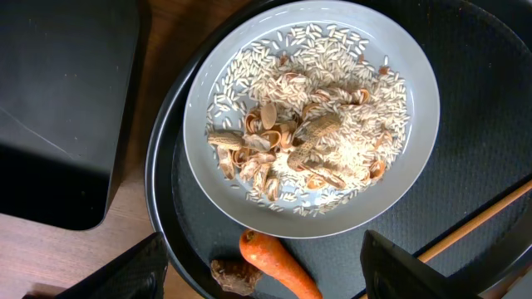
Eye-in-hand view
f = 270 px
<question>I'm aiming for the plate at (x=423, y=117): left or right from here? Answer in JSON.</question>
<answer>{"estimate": "right"}</answer>
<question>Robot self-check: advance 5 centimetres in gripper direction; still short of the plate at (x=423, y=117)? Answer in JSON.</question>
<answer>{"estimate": true}</answer>
